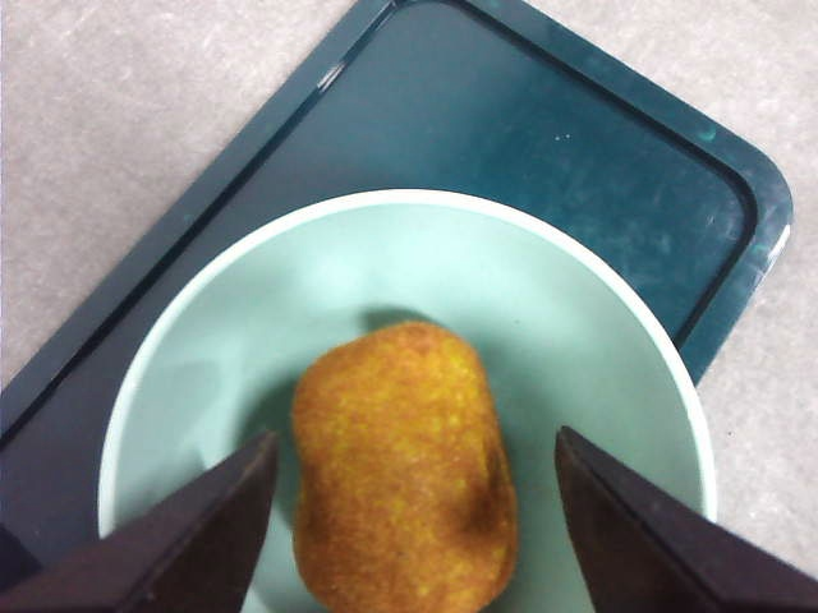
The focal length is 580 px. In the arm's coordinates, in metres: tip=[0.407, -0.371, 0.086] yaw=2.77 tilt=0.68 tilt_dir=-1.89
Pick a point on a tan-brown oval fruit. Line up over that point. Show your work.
Tan-brown oval fruit: at (403, 466)
Going straight down, the gripper lands at: (424, 449)
Gap right in the image: about -0.004 m
Gap up in the image: about -0.003 m
Image right, in the arm's axes = (cos(yaw), sin(yaw)) = (cos(2.77), sin(2.77)) = (-0.932, 0.363)
Image up, in the arm's axes = (-sin(yaw), cos(yaw)) = (-0.363, -0.932)
Move = gap right * image right + gap up * image up = -0.004 * (-0.932, 0.363) + (-0.003) * (-0.363, -0.932) = (0.005, 0.001) m
Target = tip + move = (0.407, -0.371) + (0.005, 0.001) = (0.412, -0.370) m
Distance to move = sqrt(0.005^2 + 0.001^2) = 0.005 m
Lined up already (within 0.02 m)? 0.005 < 0.02, so yes
